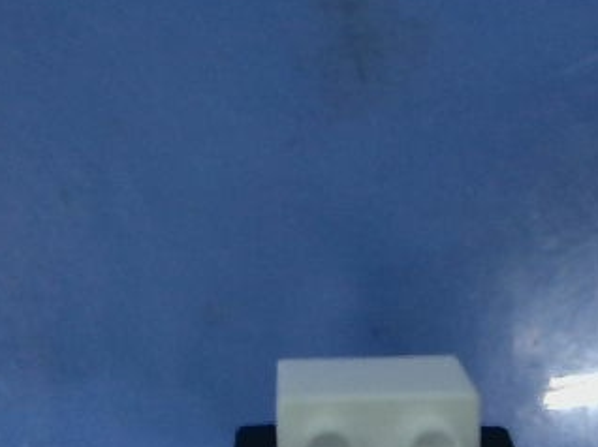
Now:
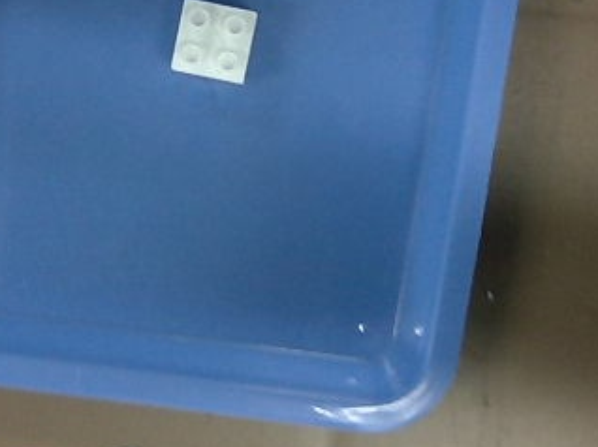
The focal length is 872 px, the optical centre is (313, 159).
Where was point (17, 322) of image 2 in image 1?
out of view
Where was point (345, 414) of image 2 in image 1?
out of view
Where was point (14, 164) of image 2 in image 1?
out of view
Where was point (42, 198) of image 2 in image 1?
out of view
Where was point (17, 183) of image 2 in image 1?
out of view
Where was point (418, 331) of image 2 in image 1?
out of view
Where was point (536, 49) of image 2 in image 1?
out of view
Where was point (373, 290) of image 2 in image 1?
out of view
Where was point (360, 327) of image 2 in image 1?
out of view
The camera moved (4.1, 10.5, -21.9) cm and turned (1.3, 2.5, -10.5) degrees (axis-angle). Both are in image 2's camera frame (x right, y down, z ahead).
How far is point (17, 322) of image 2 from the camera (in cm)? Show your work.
Same point in image 1: out of view, so can't triangulate
Estimated depth: about 40.1 cm
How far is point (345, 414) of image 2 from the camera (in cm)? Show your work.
Same point in image 1: out of view, so can't triangulate
Estimated depth: about 37.9 cm
